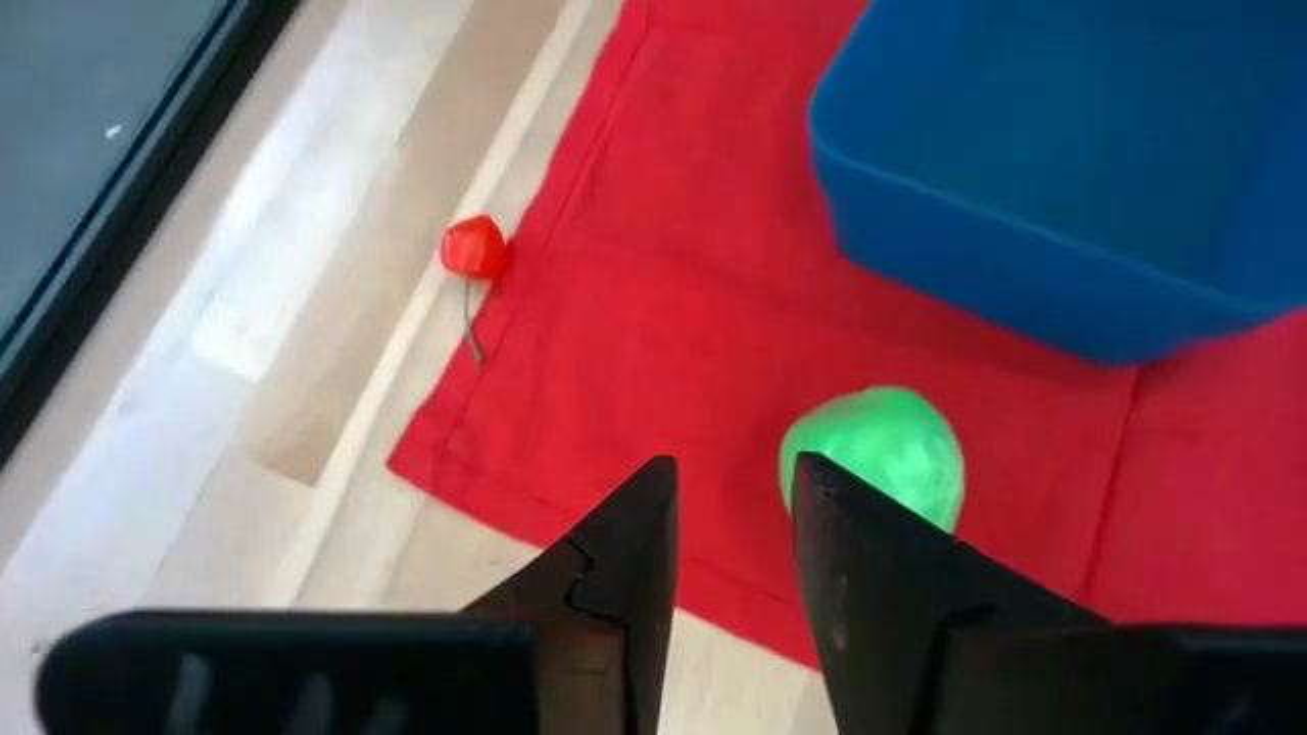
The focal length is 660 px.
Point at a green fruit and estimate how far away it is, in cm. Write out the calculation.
Pixel: (879, 429)
Edges: (784, 440), (962, 465)
Size in pixels = √((962 − 784)² + (465 − 440)²) = 180 px
True size ≈ 4.7 cm
Distance from the camera = focal length × true size / size in pixels = 660 × 4.7 / 180 = 17.2 cm
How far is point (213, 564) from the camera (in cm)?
23.7
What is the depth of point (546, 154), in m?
0.273
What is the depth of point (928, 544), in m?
0.073
